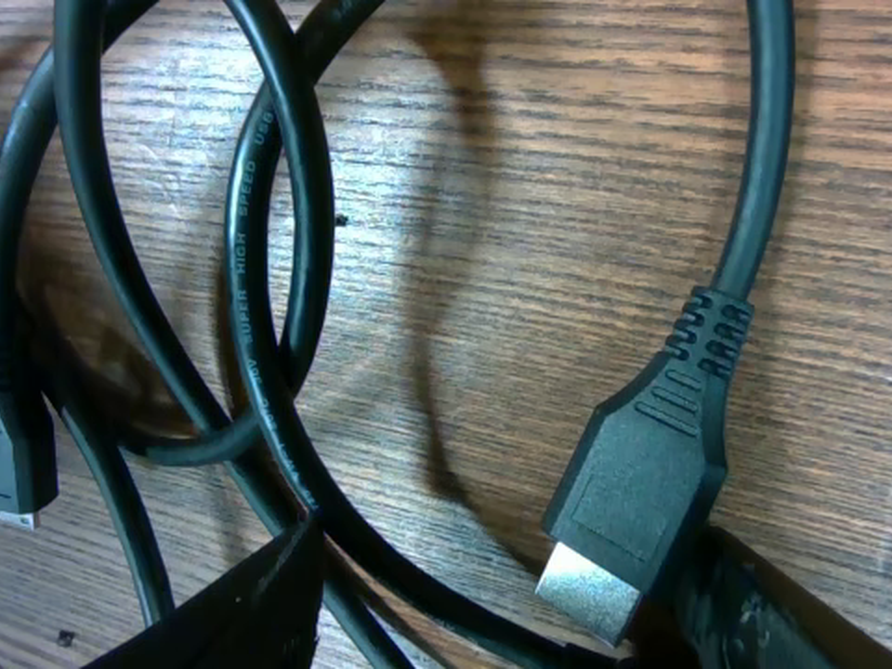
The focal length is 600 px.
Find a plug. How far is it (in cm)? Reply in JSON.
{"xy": [647, 471], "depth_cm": 8.6}
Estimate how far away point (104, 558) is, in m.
0.141
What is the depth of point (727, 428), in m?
0.095
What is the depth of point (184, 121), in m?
0.117
